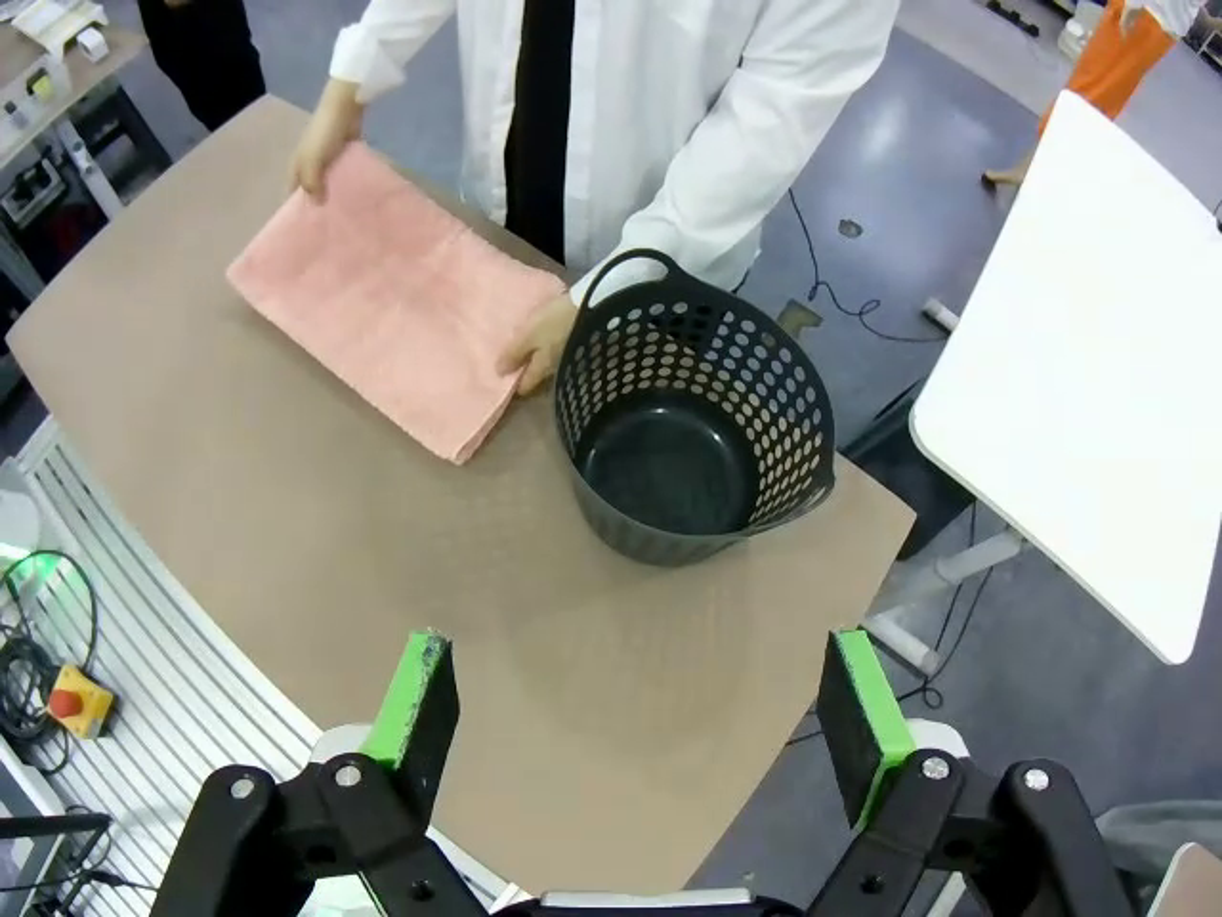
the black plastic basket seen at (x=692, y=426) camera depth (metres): 0.78
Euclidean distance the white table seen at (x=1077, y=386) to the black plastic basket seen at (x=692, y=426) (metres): 0.63
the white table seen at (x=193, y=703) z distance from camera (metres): 0.75
